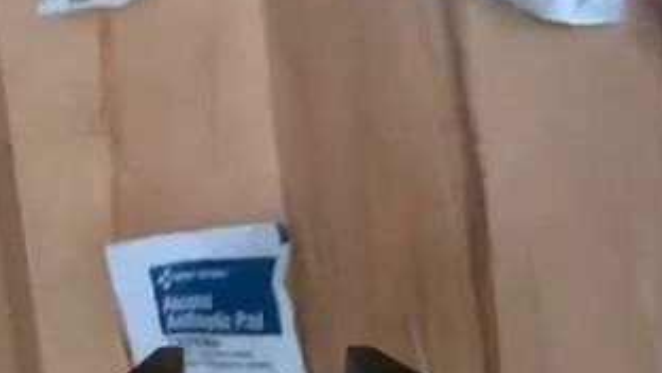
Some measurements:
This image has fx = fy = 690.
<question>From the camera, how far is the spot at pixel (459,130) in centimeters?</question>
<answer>14.1</answer>
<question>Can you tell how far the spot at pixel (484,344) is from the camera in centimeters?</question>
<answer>14.0</answer>
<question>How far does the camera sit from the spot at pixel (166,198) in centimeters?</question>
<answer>16.9</answer>
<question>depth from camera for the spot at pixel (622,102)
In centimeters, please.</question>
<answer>13.1</answer>
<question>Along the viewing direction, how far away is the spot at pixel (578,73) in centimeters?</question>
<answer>13.3</answer>
